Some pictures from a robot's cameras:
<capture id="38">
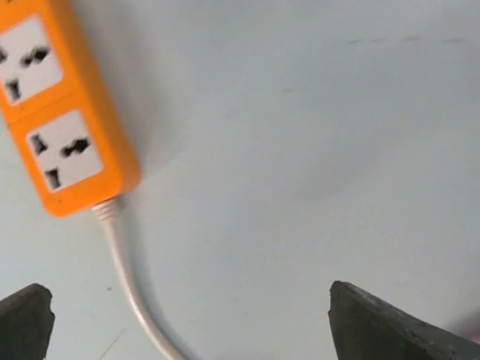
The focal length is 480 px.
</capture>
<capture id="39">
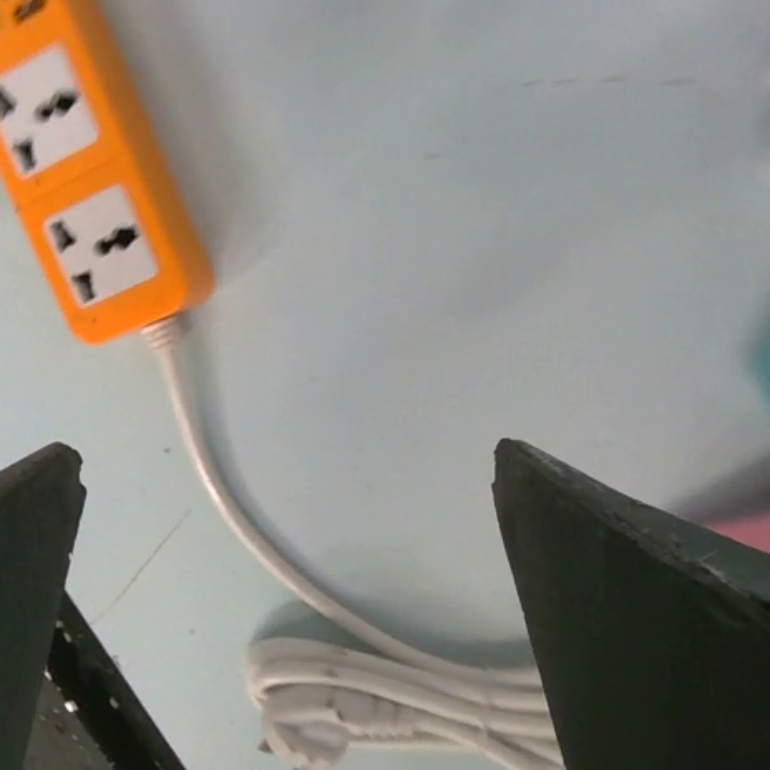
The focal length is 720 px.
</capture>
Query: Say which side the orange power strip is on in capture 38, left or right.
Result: left
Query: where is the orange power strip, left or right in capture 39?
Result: left
